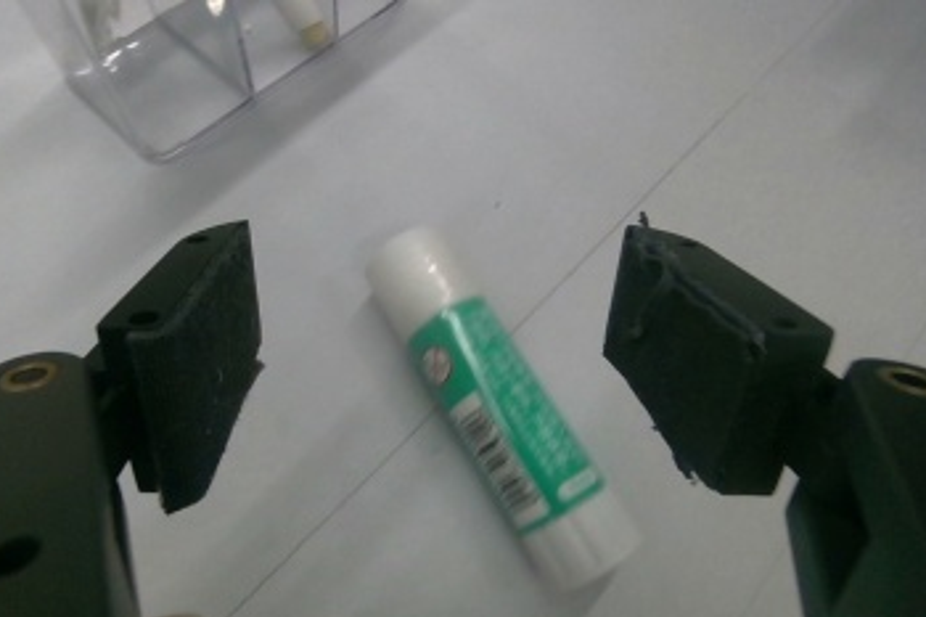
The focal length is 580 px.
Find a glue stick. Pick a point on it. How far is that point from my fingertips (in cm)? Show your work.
Where the fingertips would meet: pixel (422, 292), depth ≈ 10.8 cm
Glue stick: pixel (504, 403), depth ≈ 13.9 cm
Forward = object depth - fingertip depth = 13.9 - 10.8 = 3.1 cm
Right of the fingertips ≈ 2.1 cm
Down from the fingertips ≈ 2.5 cm
Straight-line distance = √(forward² + right² + down²) = √(3.1² + 2.1² + 2.5²) = 4.5 cm
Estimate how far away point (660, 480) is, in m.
0.159
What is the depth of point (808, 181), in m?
0.205
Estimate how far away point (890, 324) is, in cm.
18.2
